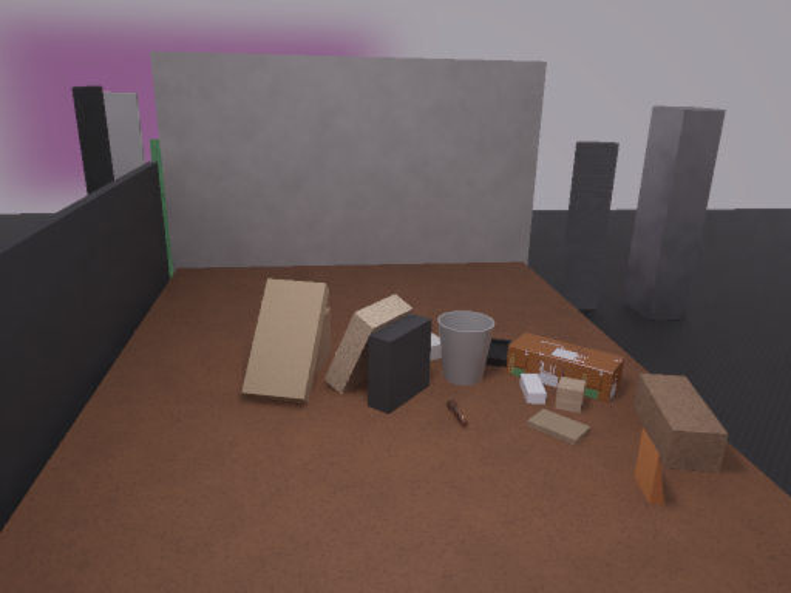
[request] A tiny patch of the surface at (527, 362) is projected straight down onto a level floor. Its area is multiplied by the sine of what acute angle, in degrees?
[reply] 0°
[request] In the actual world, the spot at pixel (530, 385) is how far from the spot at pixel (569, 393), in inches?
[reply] 2.5 inches
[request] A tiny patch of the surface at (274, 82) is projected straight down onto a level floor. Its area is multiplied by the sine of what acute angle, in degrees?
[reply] 0°
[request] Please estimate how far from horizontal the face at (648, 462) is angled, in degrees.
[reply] 90°
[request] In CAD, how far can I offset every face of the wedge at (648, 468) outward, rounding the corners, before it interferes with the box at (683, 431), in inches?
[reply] 1.2 inches
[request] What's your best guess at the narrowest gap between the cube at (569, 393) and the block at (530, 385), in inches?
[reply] 0.6 inches
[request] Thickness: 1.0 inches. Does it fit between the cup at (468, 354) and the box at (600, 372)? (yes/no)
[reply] yes
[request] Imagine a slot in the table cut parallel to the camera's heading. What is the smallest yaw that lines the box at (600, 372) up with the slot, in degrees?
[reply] 57°
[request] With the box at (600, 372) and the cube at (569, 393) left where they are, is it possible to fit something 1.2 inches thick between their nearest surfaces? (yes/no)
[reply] no
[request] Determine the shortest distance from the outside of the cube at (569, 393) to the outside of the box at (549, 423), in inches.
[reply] 1.1 inches
